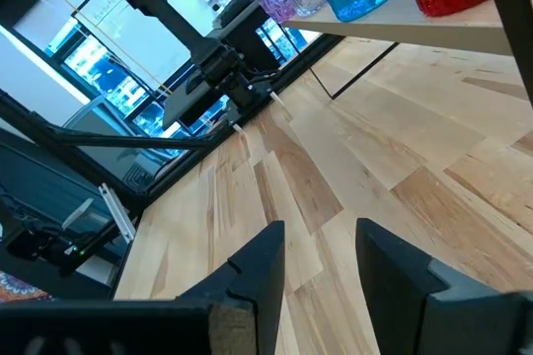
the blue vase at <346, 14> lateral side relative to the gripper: Right
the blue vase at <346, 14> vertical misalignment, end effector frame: 8.3 centimeters up
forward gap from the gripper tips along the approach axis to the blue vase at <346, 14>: 14.2 centimeters
